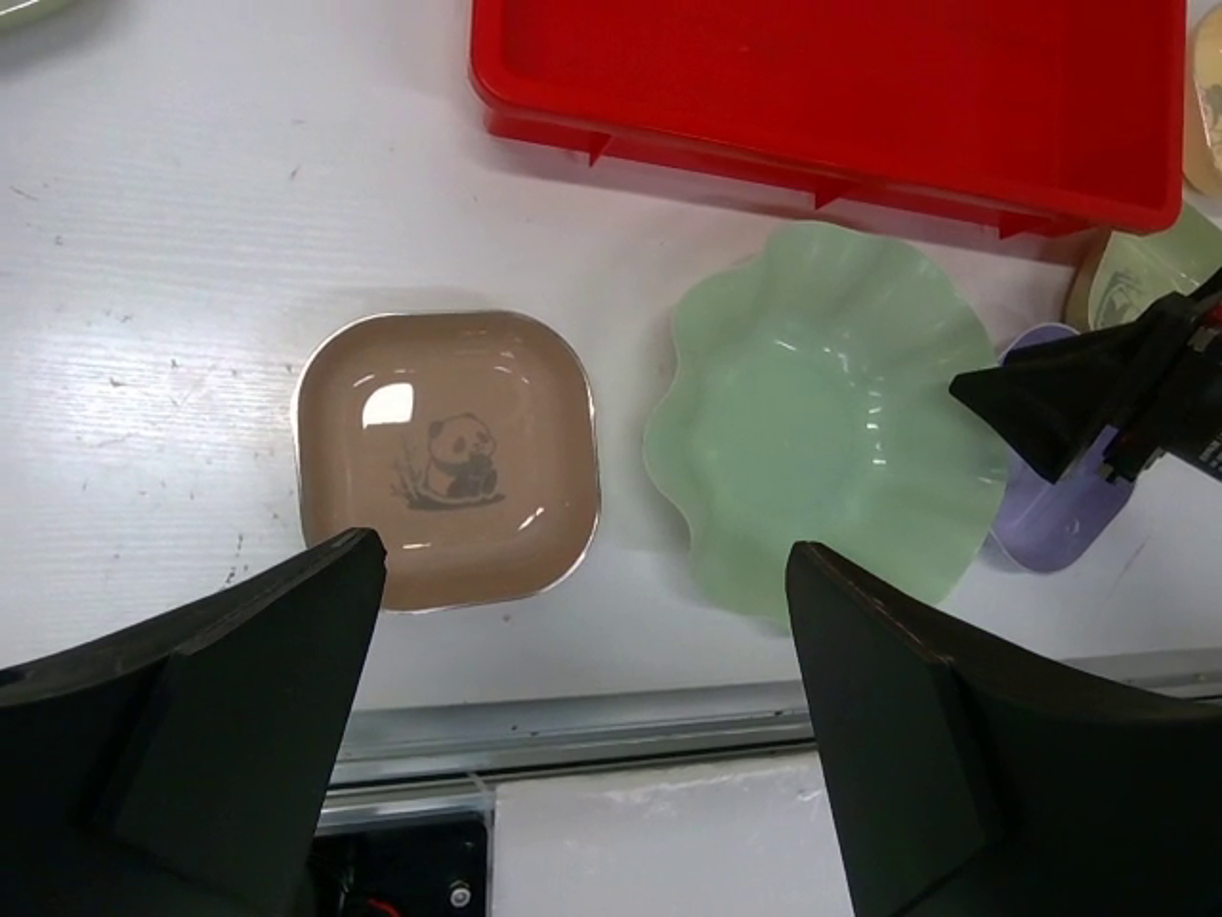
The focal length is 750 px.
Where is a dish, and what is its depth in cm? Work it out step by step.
Pixel: (443, 430)
Edge pixels: (298, 471), (594, 447)
Span in the image = √((594 − 298)² + (471 − 447)²) = 297 px
Actual span ≈ 14.6 cm
Depth = focal length × actual span ÷ span in the image = 750 × 14.6 ÷ 297 = 36.9 cm
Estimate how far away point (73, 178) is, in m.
0.340
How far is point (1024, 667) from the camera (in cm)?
8.2
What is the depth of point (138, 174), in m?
0.349
